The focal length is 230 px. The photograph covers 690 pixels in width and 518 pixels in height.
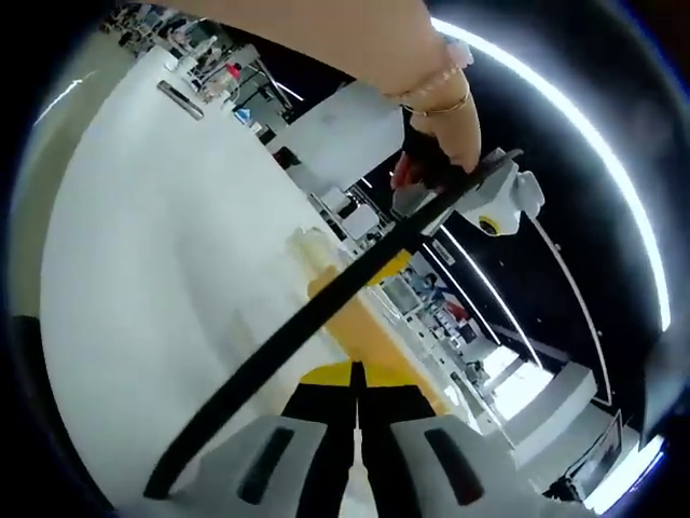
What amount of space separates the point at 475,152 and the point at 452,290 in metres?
5.220

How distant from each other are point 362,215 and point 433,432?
271.6 centimetres

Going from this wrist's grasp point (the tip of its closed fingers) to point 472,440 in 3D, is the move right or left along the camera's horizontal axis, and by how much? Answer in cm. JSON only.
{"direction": "right", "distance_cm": 2.2}

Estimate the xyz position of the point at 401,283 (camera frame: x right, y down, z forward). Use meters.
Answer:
(0.458, 0.207, 2.325)

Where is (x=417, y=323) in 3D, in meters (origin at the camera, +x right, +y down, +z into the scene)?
(0.729, 0.722, 2.617)

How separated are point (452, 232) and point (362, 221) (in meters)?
2.531

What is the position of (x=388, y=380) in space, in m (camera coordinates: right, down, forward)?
(0.014, 0.051, 0.090)

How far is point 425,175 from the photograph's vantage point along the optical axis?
0.585 feet

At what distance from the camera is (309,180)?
2835 millimetres

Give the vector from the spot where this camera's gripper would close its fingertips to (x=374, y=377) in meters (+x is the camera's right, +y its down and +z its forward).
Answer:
(-0.003, -0.004, -0.034)

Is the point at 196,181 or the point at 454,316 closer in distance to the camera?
the point at 196,181

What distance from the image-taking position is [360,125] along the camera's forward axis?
276.6 cm

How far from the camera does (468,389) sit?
2.401 metres

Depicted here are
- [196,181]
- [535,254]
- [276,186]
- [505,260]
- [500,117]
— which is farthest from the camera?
[505,260]

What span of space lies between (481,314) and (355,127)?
4.496 metres

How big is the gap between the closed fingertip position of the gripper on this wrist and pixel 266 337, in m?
0.081

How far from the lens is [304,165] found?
9.221 feet

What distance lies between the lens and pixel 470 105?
4.90 inches

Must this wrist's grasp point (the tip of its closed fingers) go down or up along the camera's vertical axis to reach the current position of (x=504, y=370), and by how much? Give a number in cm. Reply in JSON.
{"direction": "down", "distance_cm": 263.0}

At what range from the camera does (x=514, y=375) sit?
13.827 ft

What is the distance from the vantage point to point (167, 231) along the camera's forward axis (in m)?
0.117

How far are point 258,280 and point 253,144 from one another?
1.028 metres

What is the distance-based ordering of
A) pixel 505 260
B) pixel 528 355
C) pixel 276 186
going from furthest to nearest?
pixel 528 355
pixel 505 260
pixel 276 186

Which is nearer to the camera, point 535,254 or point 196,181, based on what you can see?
point 196,181

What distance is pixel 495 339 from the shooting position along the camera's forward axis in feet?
14.808

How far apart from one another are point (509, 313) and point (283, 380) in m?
5.374

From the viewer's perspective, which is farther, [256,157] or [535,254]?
[535,254]
